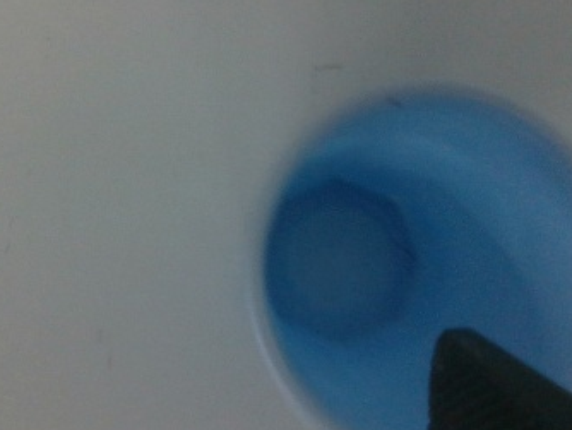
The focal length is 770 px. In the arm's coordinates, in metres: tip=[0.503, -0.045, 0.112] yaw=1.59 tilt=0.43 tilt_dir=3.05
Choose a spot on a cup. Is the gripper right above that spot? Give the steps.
Cup: at (440, 268)
Spot straight below the gripper: (171, 315)
Gap right in the picture ≈ 0.078 m
Gap up in the picture ≈ 0.010 m
Picture right, in the arm's axes = (cos(yaw), sin(yaw)) = (cos(1.59), sin(1.59)) = (-0.019, 1.000)
Picture up, in the arm's axes = (-sin(yaw), cos(yaw)) = (-1.000, -0.019)
Move = gap right * picture right + gap up * picture up = 0.078 * (-0.019, 1.000) + 0.010 * (-1.000, -0.019) = (-0.011, 0.078) m
New position = tip + move = (0.503, -0.045) + (-0.011, 0.078) = (0.492, 0.033) m
Distance to move = sqrt((-0.011)^2 + 0.078^2) = 0.079 m
Lined up (within 0.02 m)? 0.079 >= 0.02, so no
